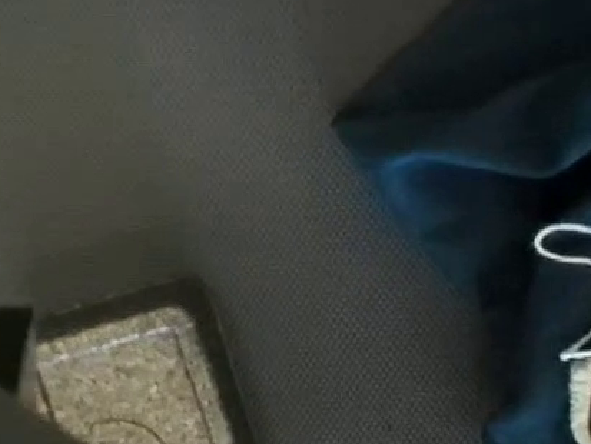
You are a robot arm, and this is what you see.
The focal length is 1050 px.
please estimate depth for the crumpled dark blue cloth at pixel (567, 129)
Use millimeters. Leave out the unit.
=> 249
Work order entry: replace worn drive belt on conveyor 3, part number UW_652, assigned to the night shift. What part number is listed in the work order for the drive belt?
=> UW_652
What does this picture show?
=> A dark grey textured surface with dark blue fabric and a white cord on the right, and a speckled tan, cork-like object with a dark border at the lower left.
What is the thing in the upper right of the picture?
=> Dark blue fabric
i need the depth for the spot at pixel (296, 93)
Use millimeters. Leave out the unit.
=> 278
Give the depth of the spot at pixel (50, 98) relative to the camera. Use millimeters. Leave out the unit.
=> 279
